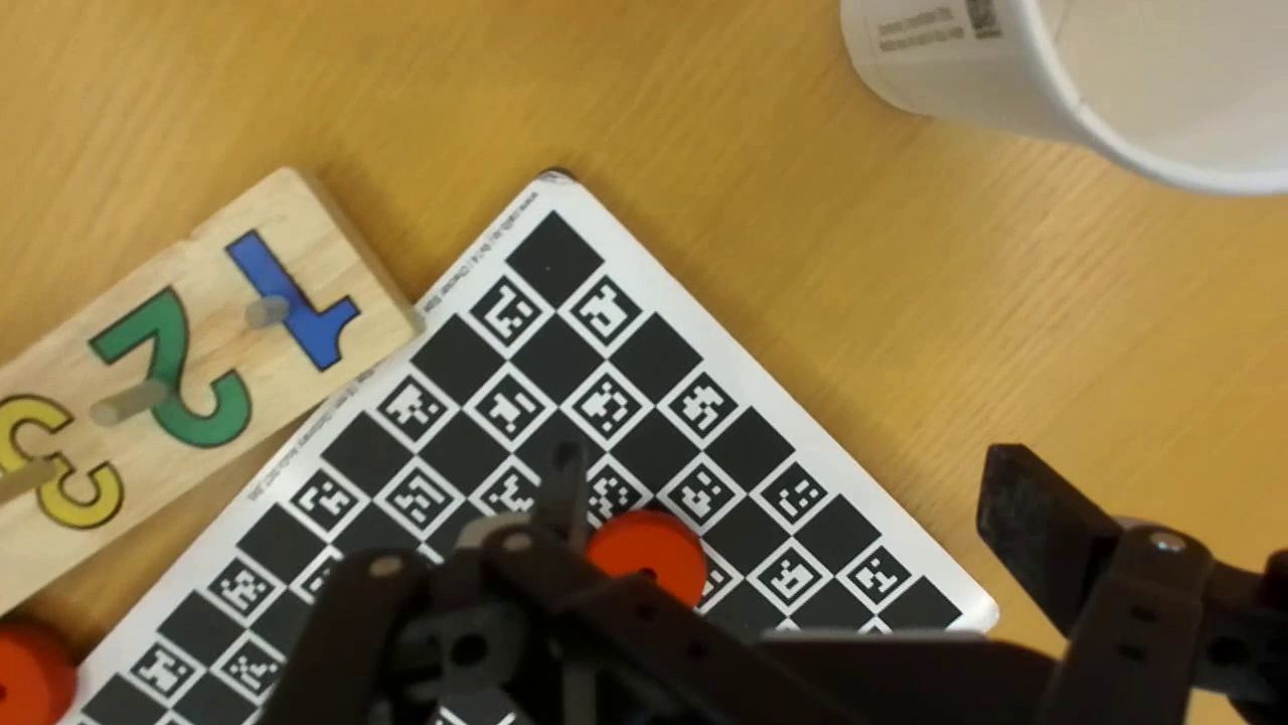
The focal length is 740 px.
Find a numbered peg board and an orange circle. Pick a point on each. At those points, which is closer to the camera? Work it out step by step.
Numbered peg board: pixel (163, 330), depth ≈ 19.3 cm
Orange circle: pixel (641, 542), depth ≈ 21.5 cm
Compare the depths: 19.3 < 21.5
Answer: numbered peg board
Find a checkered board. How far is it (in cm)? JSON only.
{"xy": [570, 348], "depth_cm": 21.0}
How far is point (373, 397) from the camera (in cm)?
21.2
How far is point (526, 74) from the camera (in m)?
0.20
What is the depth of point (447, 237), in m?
0.21
